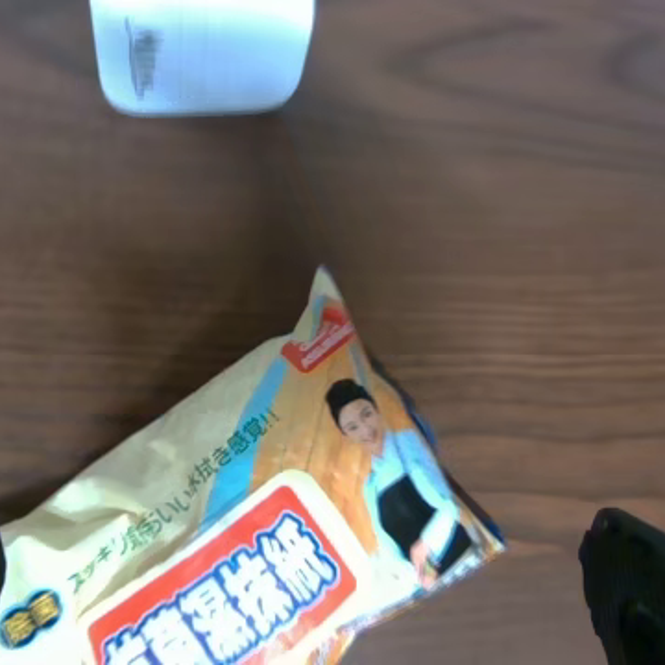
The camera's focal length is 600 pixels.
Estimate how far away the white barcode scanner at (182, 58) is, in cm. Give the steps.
True span ≈ 8.5 cm
Opposite edges: (96, 58), (303, 58)
Span in the image = 303 - 96 = 207 px
Distance from the camera = focal length · true span / span in the image = 600 · 8.5 / 207 = 24.6 cm
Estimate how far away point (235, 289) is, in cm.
26.3
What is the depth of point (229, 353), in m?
0.255
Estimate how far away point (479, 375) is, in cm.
27.7
